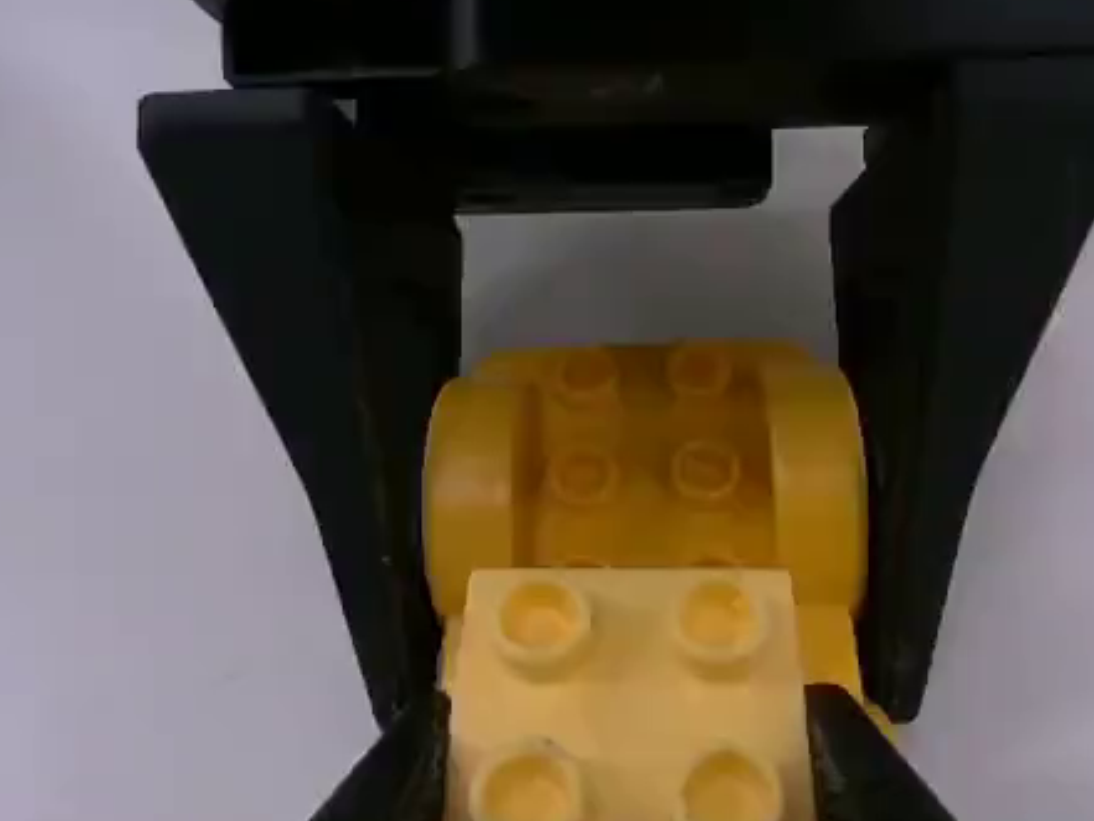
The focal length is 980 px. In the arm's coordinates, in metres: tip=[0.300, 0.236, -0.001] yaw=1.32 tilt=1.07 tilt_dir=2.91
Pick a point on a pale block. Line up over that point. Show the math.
Pale block: pixel (626, 735)
Going straight down, the gripper lands at: (640, 745)
Error right in the image ≈ -0.001 m
Error up in the image ≈ -0.003 m
Image right, in the arm's axes = (cos(yaw), sin(yaw)) = (cos(1.32), sin(1.32)) = (0.248, 0.969)
Image up, in the arm's axes = (-sin(yaw), cos(yaw)) = (-0.969, 0.248)
Move = error right · image right + error up · image up = -0.001 · (0.248, 0.969) + (-0.003) · (-0.969, 0.248) = (0.003, -0.002) m
New position = tip + move = (0.300, 0.236) + (0.003, -0.002) = (0.303, 0.234) m
Distance to move = √(0.003² + (-0.002)²) = 0.004 m
Lined up to begin with (within 0.02 m)? 0.004 < 0.02, so yes
